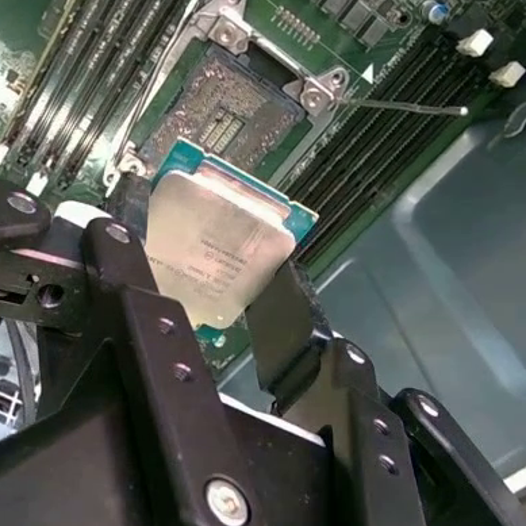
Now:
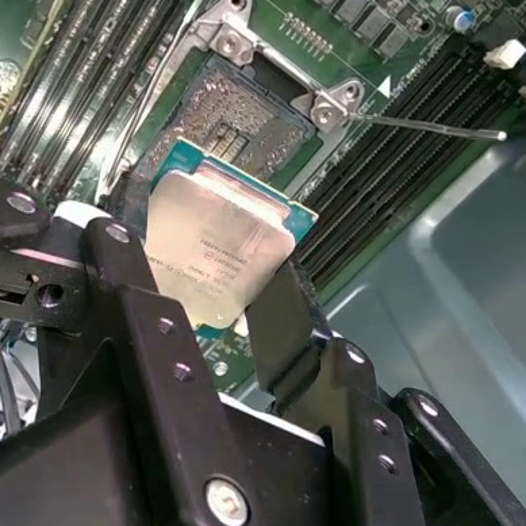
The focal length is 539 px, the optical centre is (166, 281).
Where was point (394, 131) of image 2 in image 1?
[377, 114]
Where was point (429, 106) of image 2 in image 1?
[408, 91]
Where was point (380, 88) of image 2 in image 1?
[364, 75]
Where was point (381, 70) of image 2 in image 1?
[365, 59]
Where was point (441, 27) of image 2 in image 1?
[418, 19]
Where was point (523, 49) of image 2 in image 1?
[491, 38]
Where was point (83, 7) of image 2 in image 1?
[94, 1]
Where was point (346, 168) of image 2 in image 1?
[334, 149]
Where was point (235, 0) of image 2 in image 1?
out of view
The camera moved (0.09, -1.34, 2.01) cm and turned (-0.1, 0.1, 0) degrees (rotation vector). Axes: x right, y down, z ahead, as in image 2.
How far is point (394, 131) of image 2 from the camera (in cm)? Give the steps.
Match in image 1: (377, 114)
Lens distortion: small
Corrected for the turn = (377, 114) rotated by (0.1, -0.1, 0) degrees = (376, 113)
Disparity in x = 376 - 394 = -18 px
Pixels from centre = 376 - 166 = 210 px
Depth = (focal length * move right - pixels from centre * move ahead) / disparity = (539 * 0.09 - 210 * 2.01) / (-18) = (48.51 - 422.1) / (-18) = -373.59 / (-18) = 20.8 cm
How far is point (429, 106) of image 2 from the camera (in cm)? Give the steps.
Match in image 1: (408, 91)
Lens distortion: small
Corrected for the turn = (408, 91) rotated by (0.1, -0.1, 0) degrees = (407, 90)
Disparity in x = 407 - 429 = -22 px
Pixels from centre = 407 - 166 = 241 px
Depth = (focal length * move right - pixels from centre * move ahead) / disparity = (539 * 0.09 - 241 * 2.01) / (-22) = (48.51 - 484.41) / (-22) = -435.9 / (-22) = 19.8 cm
